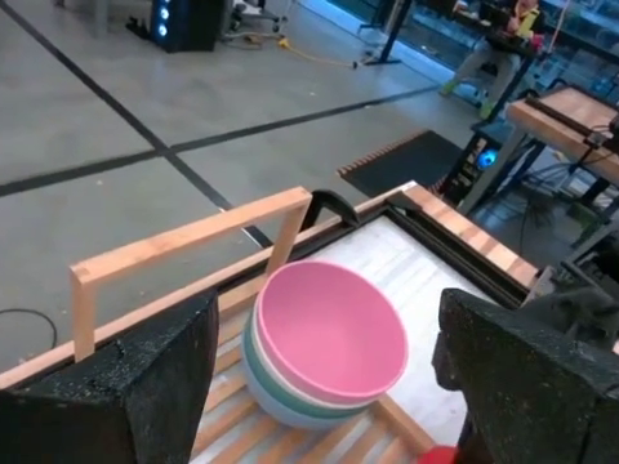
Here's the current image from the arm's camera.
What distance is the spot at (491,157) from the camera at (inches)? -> approx. 109.1 in
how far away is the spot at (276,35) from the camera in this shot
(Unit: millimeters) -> approx. 4569 mm
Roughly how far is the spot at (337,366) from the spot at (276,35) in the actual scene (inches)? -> approx. 187.4 in
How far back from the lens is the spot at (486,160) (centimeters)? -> approx. 279.8 cm
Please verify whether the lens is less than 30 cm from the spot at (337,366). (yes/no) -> no
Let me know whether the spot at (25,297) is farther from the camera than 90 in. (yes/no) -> no
